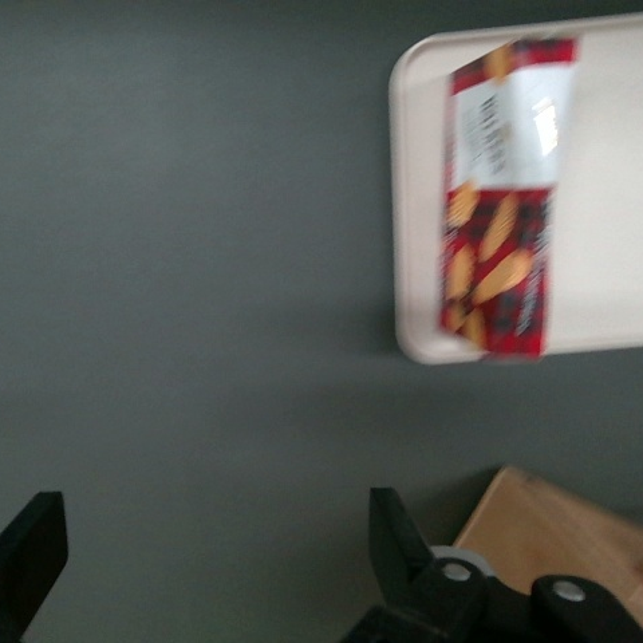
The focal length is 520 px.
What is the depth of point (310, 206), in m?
0.44
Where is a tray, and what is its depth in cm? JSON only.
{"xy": [623, 201], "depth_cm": 43.6}
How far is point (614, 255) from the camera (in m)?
0.45
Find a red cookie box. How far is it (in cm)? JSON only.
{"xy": [501, 201], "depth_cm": 36.5}
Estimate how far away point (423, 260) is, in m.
0.45
